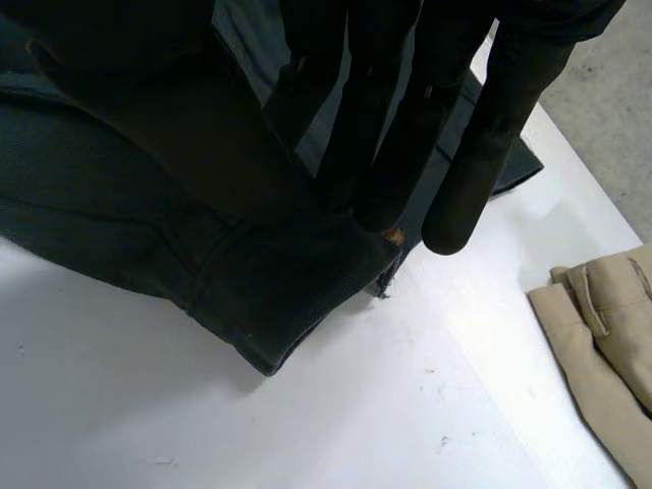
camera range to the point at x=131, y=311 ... 14.6 centimeters
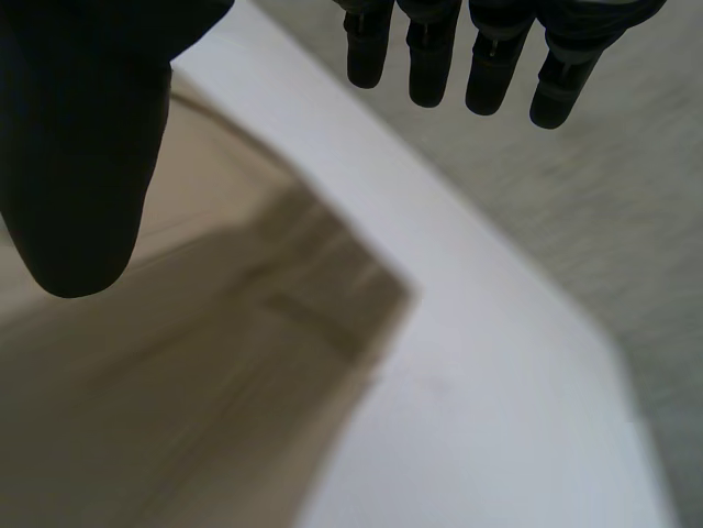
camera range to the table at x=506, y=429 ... 29.9 centimeters
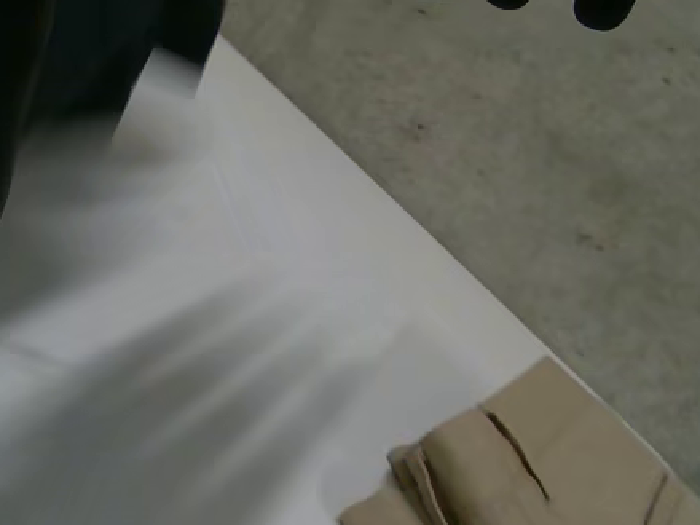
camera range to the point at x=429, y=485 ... 29.3 centimeters
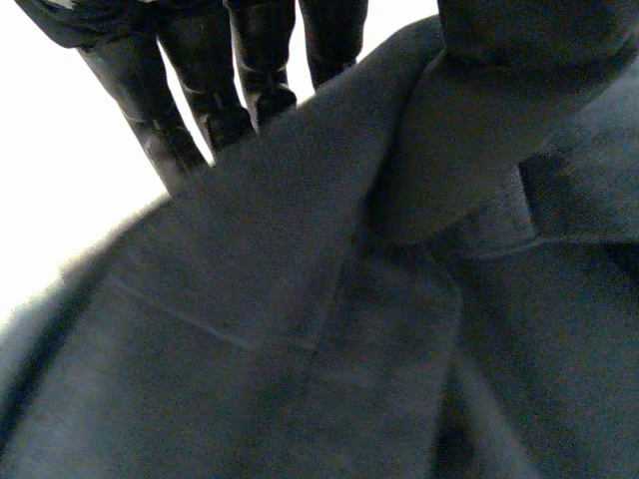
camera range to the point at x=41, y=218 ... 54.0 centimeters
